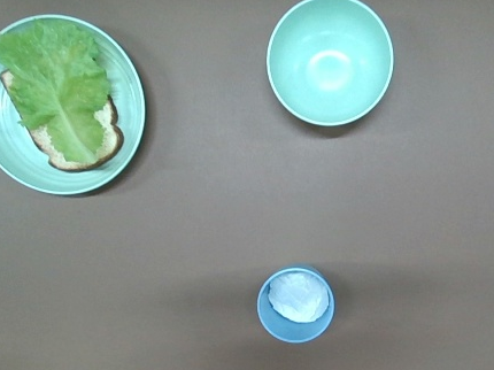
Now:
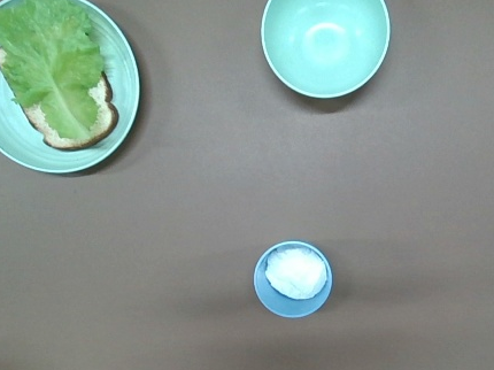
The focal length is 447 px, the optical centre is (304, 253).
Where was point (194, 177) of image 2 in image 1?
[198, 199]
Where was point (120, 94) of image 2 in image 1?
[125, 117]
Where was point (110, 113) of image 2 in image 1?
[116, 135]
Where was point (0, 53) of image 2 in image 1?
[7, 76]
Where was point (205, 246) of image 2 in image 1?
[207, 267]
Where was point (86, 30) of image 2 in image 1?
[93, 55]
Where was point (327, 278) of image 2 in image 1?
[329, 303]
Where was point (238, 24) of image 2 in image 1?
[243, 50]
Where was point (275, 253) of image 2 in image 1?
[277, 278]
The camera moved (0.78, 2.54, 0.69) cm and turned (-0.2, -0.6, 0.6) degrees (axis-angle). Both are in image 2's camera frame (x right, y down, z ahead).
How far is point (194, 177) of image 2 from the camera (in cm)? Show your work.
In image 1: (198, 199)
Lens distortion: small
With the camera's turn undone = (198, 199) rotated by (0.2, 0.6, -0.6) degrees = (202, 199)
Parallax in y = 199 - 177 = 22 px
Pixels from centre = 199 - 253 = -54 px
Depth = (focal length * move down - pixels from centre * move ahead) / parallax = (447 * 2.54 - (-54) * 0.69) / 22 = (1135.38 - (-37.26)) / 22 = 1172.64 / 22 = 53.3 cm
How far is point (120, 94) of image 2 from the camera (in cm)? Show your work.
In image 1: (125, 117)
Lens distortion: small
With the camera's turn undone = (125, 117) rotated by (0.2, 0.6, -0.6) degrees = (129, 118)
Parallax in y = 118 - 94 = 24 px
Pixels from centre = 118 - 253 = -135 px
Depth = (focal length * move down - pixels from centre * move ahead) / parallax = (447 * 2.54 - (-135) * 0.69) / 24 = (1135.38 - (-93.15)) / 24 = 1228.53 / 24 = 51.2 cm
